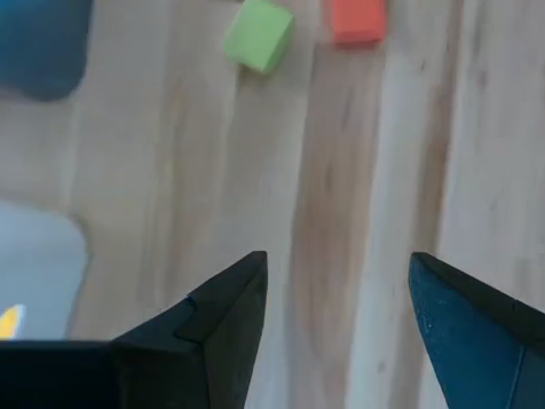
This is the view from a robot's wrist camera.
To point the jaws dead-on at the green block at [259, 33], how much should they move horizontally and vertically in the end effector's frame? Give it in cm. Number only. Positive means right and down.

(-4.0, -7.6)

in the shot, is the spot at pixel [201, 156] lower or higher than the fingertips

Higher.

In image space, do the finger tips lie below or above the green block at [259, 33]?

Below.

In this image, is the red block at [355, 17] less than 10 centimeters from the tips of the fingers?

No.

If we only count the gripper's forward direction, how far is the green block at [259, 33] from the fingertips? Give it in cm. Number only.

13.2

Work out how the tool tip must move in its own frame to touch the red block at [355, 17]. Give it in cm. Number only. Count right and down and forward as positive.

(1.5, -8.5, 13.9)

